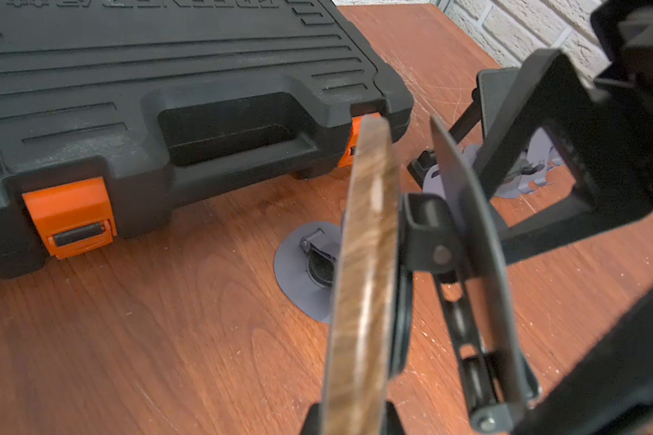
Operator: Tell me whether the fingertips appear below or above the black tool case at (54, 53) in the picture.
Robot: Below
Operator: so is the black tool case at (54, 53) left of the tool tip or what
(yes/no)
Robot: Yes
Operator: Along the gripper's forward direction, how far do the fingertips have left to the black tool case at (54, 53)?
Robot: 18.3 cm
